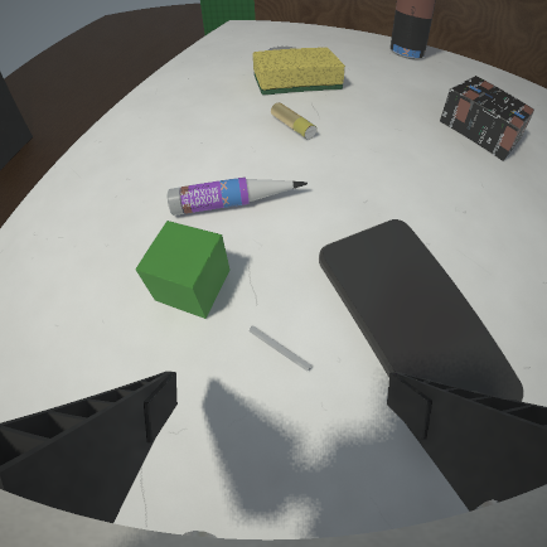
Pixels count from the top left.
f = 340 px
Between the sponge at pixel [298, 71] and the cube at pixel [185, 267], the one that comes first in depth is the cube.
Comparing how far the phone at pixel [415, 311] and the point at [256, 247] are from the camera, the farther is the point at [256, 247].
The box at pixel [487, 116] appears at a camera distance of 0.253 m.
